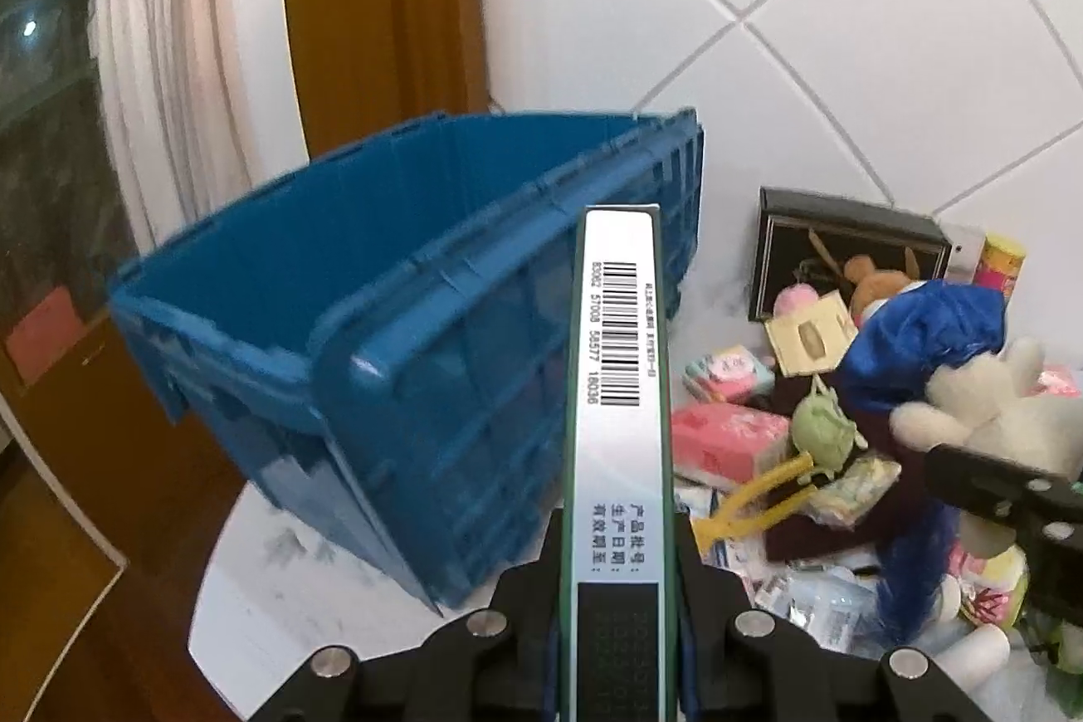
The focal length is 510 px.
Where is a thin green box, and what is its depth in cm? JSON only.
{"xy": [621, 516], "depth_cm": 9.0}
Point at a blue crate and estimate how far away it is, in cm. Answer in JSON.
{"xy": [417, 332], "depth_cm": 21.0}
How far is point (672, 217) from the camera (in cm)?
50.3
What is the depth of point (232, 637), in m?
0.35
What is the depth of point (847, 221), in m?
0.60
